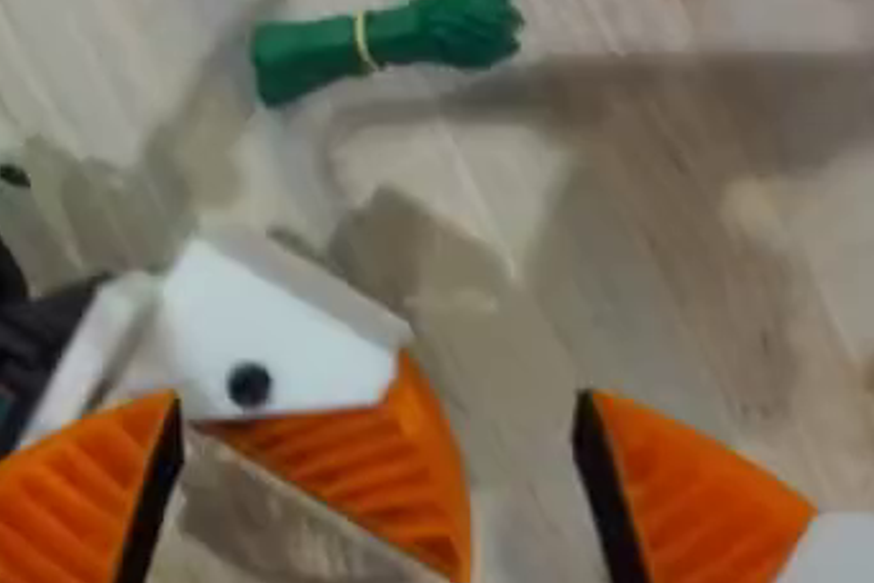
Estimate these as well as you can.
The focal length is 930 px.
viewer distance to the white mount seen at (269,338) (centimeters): 19
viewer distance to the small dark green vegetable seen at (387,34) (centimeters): 33
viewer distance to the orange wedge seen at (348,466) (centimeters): 21
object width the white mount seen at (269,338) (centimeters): 5
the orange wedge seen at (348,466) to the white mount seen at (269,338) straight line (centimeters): 4
